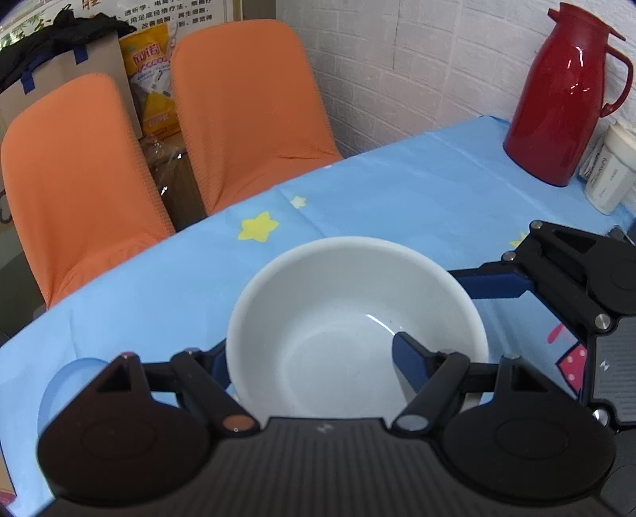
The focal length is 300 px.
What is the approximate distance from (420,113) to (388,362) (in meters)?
0.677

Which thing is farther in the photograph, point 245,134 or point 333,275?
point 245,134

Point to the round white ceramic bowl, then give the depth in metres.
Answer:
(350, 310), 0.154 metres

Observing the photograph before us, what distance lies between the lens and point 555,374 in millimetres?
180

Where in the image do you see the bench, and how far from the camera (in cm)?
(398, 191), 30.9 cm

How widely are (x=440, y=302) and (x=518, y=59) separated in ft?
1.815

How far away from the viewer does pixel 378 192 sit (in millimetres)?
306

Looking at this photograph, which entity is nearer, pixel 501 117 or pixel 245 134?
pixel 501 117

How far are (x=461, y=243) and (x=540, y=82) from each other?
0.297 m

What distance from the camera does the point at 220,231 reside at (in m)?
0.264

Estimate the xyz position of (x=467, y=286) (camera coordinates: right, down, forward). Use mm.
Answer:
(68, 11, 134)

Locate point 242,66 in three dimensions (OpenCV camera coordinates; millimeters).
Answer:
(-201, -465, 564)

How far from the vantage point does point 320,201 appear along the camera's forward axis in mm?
293

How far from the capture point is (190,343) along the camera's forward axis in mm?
195

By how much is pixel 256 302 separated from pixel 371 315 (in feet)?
0.203

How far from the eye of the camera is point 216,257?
0.806 ft

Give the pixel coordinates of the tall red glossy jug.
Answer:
(565, 100)

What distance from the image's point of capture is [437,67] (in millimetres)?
523

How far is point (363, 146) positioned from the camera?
2.861 feet

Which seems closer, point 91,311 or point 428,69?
point 91,311
